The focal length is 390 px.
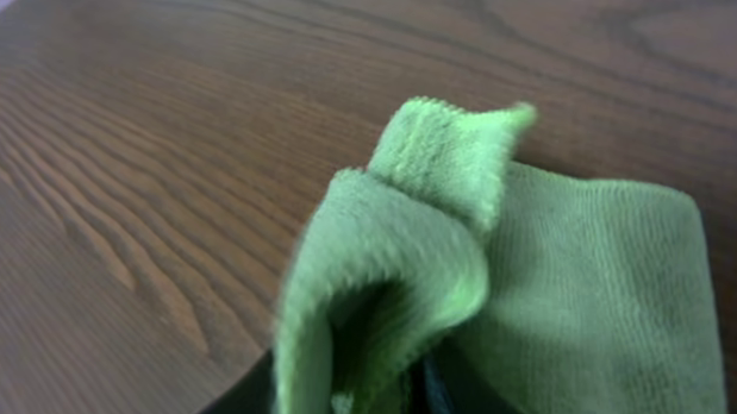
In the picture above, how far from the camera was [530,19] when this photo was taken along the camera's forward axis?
222 mm

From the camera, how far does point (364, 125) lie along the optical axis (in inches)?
8.34

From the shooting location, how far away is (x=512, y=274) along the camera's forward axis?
142 millimetres

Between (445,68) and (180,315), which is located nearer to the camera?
(180,315)

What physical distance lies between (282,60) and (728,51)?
241 millimetres

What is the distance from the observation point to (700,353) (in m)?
0.121

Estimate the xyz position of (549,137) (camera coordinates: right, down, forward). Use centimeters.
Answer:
(8.5, -3.3, 18.1)

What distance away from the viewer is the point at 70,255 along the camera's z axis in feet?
0.711

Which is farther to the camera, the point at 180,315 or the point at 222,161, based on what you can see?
the point at 222,161

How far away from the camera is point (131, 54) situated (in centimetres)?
31.0

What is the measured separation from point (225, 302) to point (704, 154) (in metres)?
0.217

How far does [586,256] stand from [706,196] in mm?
60

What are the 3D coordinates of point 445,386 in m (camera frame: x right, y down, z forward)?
(0.012, 0.028, 0.061)

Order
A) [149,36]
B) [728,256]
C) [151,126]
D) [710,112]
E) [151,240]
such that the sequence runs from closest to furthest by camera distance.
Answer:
[728,256] → [710,112] → [151,240] → [151,126] → [149,36]

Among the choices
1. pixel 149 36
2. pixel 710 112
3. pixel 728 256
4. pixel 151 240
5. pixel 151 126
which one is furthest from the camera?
pixel 149 36

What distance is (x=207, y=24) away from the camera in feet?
1.000

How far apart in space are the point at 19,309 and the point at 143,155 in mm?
107

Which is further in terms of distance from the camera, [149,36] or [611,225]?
[149,36]

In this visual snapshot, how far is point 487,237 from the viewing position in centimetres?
14.6

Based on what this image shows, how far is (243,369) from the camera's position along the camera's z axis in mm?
162

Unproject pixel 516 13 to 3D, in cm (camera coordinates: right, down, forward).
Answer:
(8.7, -11.5, 22.7)

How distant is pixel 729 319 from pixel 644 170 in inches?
2.45
